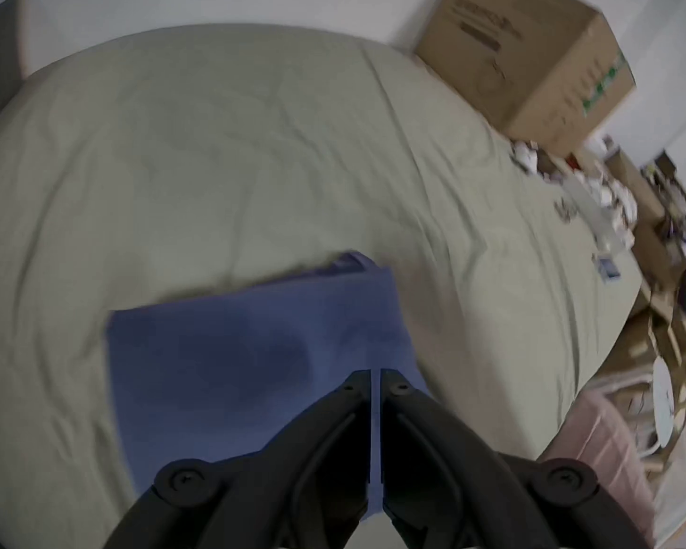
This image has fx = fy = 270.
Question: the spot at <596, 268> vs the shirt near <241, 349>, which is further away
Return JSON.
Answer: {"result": "spot at <596, 268>"}

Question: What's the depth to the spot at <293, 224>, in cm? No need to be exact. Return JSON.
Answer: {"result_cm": 25}

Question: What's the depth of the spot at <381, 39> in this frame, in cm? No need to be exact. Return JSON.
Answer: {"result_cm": 76}

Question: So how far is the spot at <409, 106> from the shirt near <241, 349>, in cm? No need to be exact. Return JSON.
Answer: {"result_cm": 53}

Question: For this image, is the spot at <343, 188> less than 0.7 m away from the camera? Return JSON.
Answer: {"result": true}

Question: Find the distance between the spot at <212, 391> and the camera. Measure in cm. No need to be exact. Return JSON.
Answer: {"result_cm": 15}

